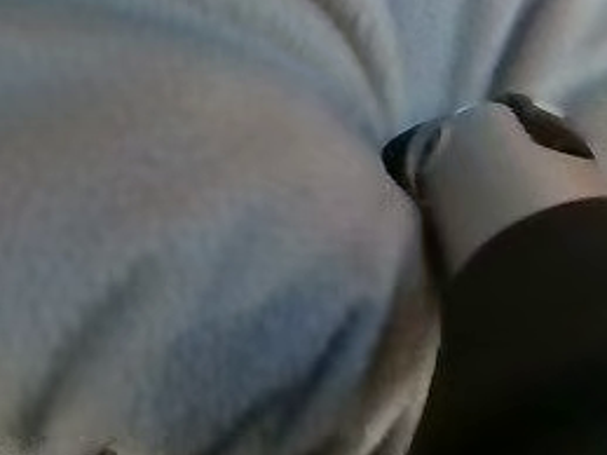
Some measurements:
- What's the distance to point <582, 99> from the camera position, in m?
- That's 0.109 metres.
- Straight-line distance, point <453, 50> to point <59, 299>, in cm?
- The distance is about 6.5 centimetres.
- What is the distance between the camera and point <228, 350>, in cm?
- About 7.4 centimetres from the camera.
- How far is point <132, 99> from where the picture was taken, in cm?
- Roughly 7.1 centimetres.
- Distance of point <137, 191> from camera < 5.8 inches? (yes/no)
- yes
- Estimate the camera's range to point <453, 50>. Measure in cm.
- I'd estimate 10.3 centimetres.
